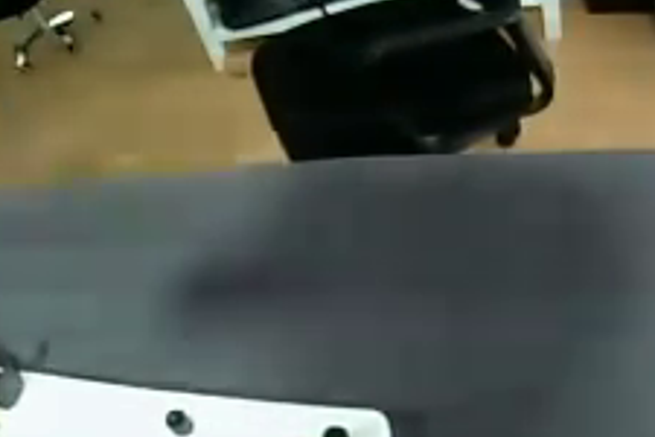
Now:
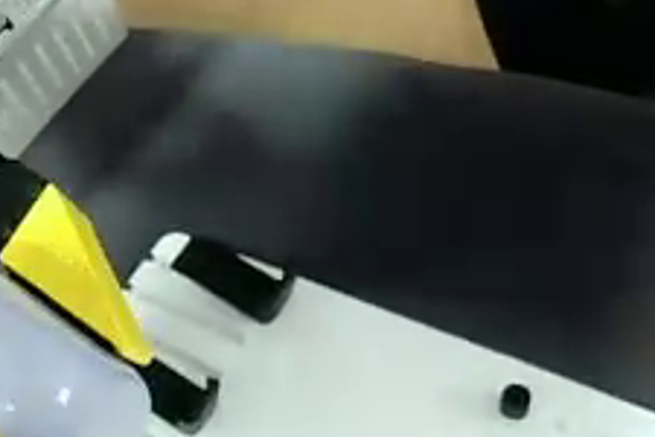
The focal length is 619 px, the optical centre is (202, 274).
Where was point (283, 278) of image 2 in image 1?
[15, 372]
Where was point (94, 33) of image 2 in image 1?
out of view
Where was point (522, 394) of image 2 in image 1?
[184, 416]
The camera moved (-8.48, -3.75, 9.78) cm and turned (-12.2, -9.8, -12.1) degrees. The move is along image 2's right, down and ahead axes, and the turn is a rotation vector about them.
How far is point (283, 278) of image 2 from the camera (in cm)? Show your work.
Match in image 1: (15, 372)
Lens distortion: too large to triangulate
Estimated depth ≈ 26.4 cm
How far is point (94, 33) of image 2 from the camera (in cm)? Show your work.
Match in image 1: out of view, so can't triangulate
Estimated depth ≈ 47.4 cm
